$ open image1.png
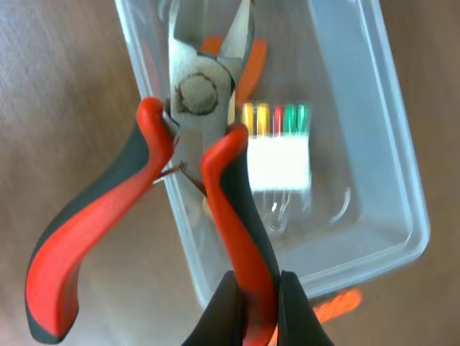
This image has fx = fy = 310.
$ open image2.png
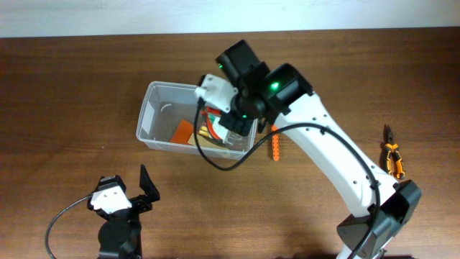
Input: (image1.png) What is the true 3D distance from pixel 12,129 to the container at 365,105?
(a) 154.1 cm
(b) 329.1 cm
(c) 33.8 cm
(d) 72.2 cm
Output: (c) 33.8 cm
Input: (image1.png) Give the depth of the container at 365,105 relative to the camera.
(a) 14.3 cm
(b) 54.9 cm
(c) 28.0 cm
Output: (c) 28.0 cm
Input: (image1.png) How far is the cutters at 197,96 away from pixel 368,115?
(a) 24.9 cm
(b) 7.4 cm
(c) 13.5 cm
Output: (a) 24.9 cm
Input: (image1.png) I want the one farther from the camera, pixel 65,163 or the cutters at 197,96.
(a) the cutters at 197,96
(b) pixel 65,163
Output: (b) pixel 65,163
